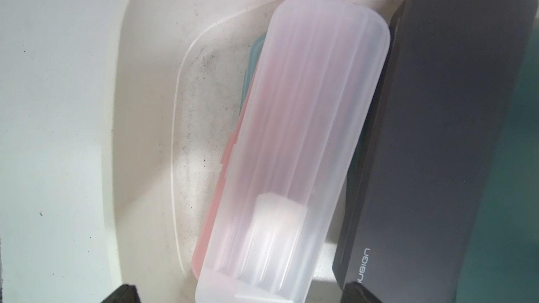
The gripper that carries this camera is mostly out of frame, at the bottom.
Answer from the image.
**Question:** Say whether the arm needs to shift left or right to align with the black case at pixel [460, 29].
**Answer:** right

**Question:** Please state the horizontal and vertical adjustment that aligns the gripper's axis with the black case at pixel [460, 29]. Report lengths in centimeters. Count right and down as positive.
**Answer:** 13.5, -10.1

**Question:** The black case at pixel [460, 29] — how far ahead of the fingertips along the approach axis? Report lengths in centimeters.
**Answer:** 9.4

